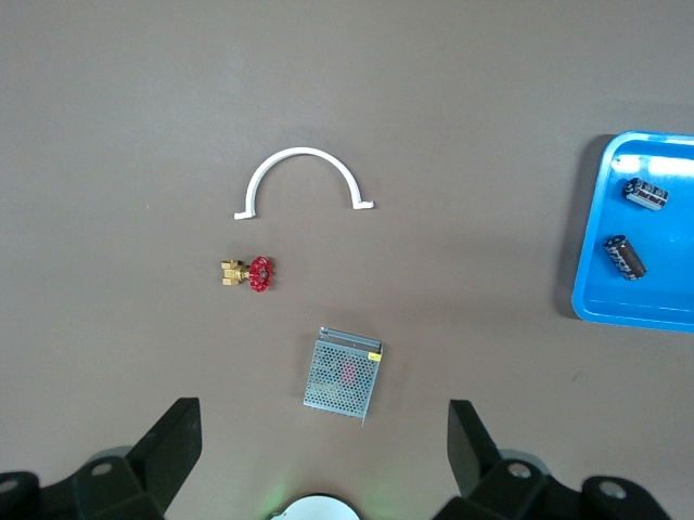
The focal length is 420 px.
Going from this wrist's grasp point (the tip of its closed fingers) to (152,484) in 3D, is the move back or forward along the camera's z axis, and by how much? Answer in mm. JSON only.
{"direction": "back", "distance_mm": 49}

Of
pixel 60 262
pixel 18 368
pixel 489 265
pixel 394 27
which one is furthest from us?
pixel 18 368

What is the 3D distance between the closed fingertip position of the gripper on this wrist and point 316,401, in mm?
526

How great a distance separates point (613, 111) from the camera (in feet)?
1.85

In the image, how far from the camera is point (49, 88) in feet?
1.99

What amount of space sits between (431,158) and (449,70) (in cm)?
11.8

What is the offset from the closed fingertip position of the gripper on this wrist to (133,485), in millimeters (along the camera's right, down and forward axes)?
(-41, -10, -66)

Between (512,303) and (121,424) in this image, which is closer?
(512,303)

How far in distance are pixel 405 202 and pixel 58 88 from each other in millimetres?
530

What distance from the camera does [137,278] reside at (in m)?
0.66

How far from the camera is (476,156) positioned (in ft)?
1.93

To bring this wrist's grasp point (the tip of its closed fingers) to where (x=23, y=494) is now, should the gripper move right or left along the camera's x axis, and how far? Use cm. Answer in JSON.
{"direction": "left", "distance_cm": 6.4}

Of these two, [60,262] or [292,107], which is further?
[60,262]

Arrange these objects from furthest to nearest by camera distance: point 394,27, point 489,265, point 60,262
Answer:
point 60,262 > point 489,265 > point 394,27

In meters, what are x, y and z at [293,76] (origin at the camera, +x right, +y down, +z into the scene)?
(-0.080, -0.262, 0.582)

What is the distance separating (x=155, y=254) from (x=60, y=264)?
160 mm

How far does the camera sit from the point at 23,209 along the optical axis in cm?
64.5

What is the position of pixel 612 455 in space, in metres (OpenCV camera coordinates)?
(0.420, 0.307, 0.669)

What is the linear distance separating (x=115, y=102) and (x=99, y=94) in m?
0.03

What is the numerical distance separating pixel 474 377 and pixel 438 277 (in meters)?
0.17

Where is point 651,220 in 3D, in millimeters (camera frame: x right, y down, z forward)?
(426, -63, 590)

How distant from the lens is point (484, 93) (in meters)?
0.57

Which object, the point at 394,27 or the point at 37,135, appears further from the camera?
the point at 37,135

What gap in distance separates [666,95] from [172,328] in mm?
788

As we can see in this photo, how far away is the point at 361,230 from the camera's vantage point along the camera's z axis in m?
0.62

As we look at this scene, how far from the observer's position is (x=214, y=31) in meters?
0.58

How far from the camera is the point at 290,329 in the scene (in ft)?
2.17
